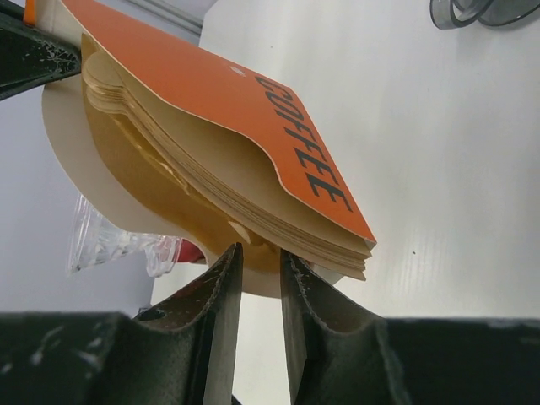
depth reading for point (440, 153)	24.3 cm
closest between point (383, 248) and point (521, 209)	point (521, 209)
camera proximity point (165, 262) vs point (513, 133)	point (513, 133)
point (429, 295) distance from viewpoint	23.0 cm
